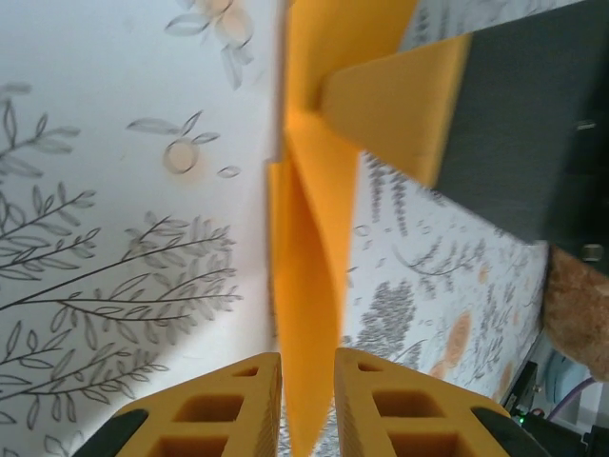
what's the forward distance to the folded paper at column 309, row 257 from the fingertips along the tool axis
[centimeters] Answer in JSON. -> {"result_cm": 4.1}
